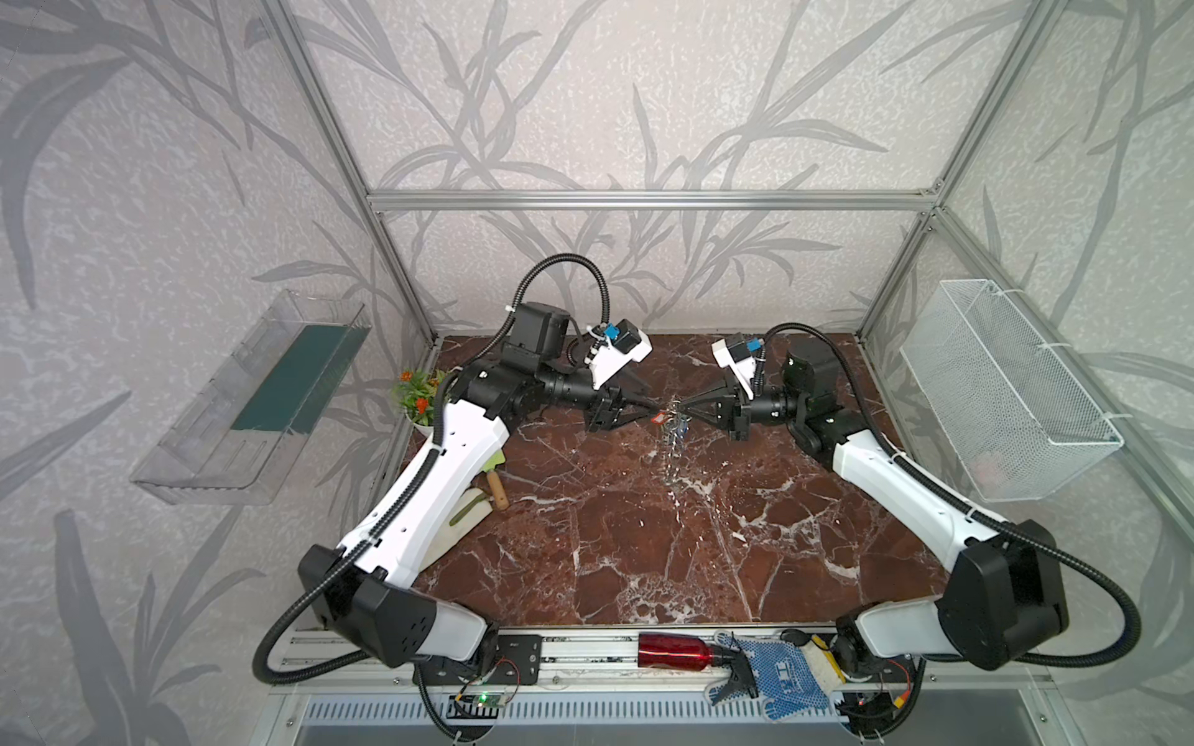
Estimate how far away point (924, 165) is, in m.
0.938
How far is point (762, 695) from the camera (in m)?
0.714
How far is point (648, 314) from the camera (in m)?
1.243
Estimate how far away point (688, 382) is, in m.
1.143
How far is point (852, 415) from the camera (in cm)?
61.6
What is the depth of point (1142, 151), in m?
0.613
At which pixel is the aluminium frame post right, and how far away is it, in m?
(1039, 15), 0.724 m
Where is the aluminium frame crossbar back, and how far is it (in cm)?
(883, 200), 97.7 cm
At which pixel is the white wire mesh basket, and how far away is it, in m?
(1016, 434), 0.780 m
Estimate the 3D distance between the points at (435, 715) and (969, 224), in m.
1.291
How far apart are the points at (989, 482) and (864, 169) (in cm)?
64.3
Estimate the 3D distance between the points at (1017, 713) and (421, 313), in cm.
142.3
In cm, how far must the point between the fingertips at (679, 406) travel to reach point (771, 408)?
13.6
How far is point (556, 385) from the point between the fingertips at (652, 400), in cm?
15.1
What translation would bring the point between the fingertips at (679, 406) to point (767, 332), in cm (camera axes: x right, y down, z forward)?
12.6, -11.1, -3.4
